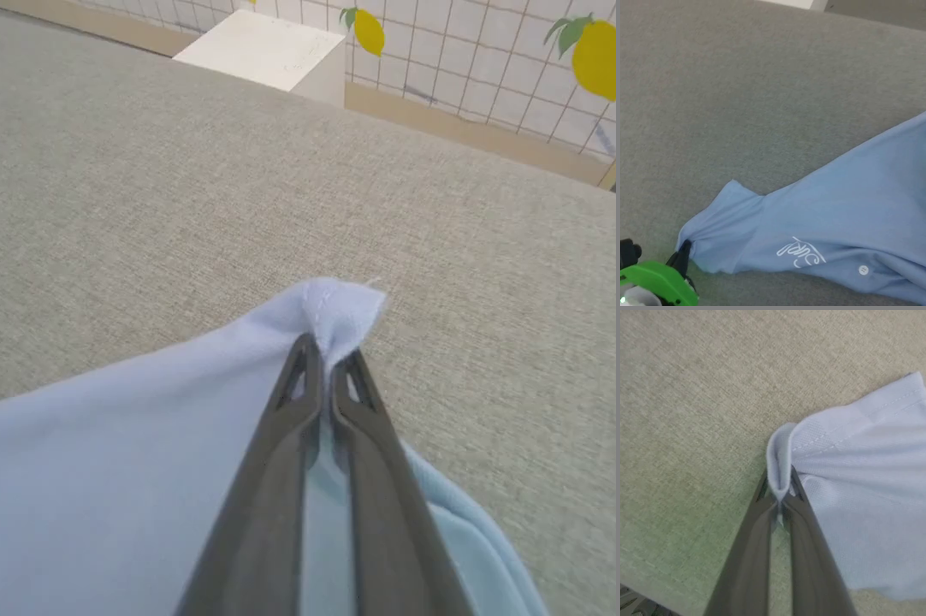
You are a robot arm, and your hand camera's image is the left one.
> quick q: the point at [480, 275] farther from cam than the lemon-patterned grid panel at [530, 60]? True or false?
false
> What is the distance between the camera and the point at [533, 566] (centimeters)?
Somewhere near 12cm.
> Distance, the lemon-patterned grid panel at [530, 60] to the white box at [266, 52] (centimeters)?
Just about 40cm.
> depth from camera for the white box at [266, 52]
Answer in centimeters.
68cm or so.
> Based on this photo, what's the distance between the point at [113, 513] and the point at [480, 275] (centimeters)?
It comes to 16cm.
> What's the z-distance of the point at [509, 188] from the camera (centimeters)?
Approximately 21cm.
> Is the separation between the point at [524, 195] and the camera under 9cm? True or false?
false
